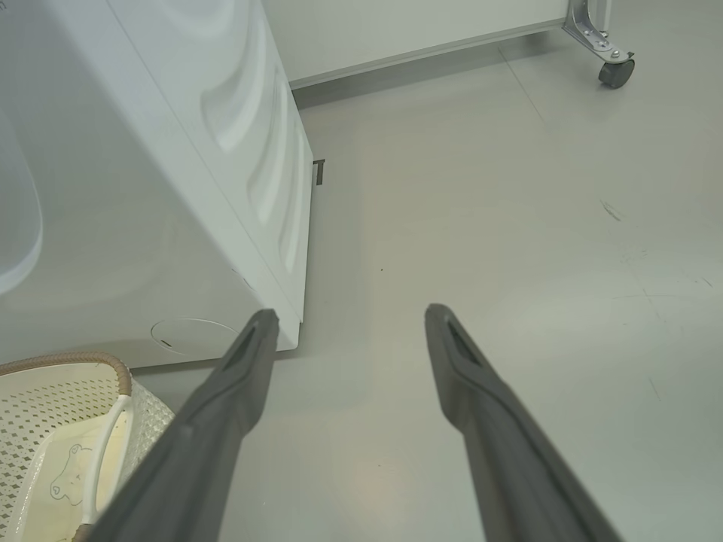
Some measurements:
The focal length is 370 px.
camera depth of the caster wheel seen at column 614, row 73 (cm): 69.3
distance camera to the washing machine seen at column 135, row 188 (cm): 26.3
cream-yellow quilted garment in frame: no
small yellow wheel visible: no
